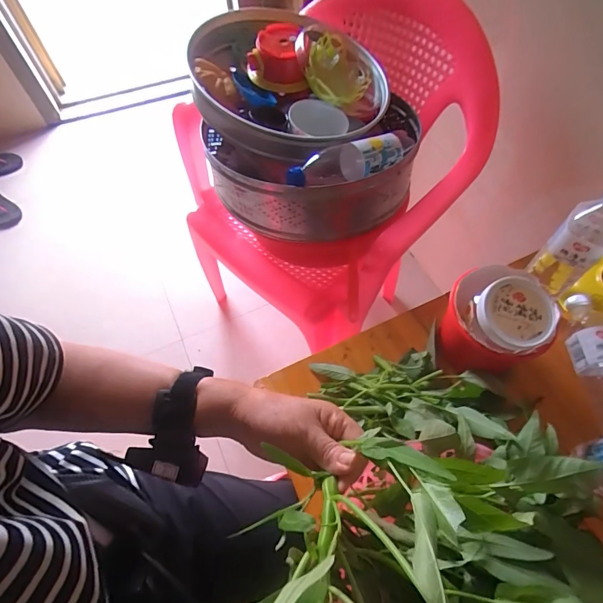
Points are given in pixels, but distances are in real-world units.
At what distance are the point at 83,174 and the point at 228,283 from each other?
787mm

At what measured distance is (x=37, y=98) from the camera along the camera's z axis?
1.538 m

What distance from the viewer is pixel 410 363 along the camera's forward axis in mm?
515

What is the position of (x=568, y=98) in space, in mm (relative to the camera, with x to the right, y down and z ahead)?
(586, -443, 792)

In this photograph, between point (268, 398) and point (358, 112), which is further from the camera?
point (358, 112)

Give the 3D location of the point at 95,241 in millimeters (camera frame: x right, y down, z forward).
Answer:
(-730, -218, 1405)

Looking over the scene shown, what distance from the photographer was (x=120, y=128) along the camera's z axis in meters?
1.523

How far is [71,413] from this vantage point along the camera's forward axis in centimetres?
37.4

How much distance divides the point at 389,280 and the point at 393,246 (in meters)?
0.546

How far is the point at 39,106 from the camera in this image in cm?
153.7

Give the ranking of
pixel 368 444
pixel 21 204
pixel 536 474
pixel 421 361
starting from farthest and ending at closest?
pixel 21 204 > pixel 421 361 > pixel 536 474 > pixel 368 444

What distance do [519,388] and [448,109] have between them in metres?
0.516

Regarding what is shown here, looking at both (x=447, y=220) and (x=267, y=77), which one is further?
(x=447, y=220)

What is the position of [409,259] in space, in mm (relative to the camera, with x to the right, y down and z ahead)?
(364, -142, 1241)

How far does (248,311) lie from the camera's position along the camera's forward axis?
1.152 metres

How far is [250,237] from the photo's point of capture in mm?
823

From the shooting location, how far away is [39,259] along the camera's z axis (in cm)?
136.2

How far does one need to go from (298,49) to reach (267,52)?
5.2 centimetres

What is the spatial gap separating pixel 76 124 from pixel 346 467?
5.703 ft

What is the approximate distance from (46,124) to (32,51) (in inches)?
9.97

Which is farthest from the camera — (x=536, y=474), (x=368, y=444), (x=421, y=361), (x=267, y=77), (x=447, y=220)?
(x=447, y=220)

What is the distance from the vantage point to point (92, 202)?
1.437 m

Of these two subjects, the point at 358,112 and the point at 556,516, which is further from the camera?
the point at 358,112
